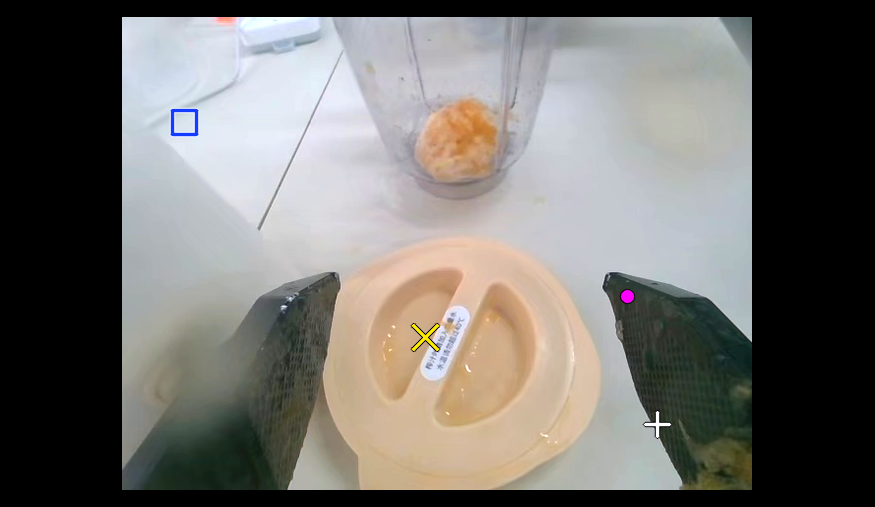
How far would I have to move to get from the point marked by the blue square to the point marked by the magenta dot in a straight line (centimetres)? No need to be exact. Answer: 42
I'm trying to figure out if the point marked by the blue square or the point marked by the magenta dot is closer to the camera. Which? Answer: point marked by the magenta dot
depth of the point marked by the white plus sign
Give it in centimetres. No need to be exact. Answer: 8
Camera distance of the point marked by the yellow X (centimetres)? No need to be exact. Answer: 19
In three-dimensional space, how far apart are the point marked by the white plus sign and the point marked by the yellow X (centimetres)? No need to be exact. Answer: 13
